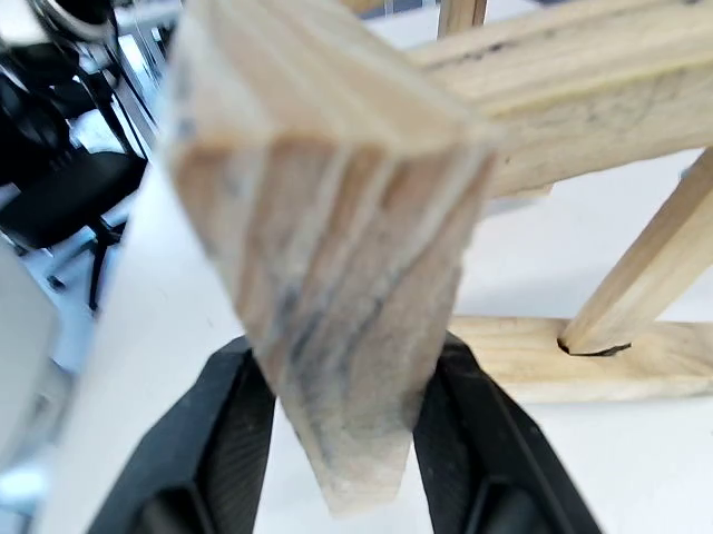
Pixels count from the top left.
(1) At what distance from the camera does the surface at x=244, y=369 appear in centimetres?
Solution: 6.7 centimetres.
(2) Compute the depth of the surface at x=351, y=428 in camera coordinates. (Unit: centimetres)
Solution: 7.6 centimetres.
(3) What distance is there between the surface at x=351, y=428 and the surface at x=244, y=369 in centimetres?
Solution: 2.8 centimetres.
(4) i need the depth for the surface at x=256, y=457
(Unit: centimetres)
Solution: 7.0 centimetres.
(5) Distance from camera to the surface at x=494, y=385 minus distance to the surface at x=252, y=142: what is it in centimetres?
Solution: 2.2 centimetres.
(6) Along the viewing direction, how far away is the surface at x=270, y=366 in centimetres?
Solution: 6.1 centimetres.
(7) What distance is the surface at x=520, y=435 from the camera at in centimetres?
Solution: 5.9 centimetres.
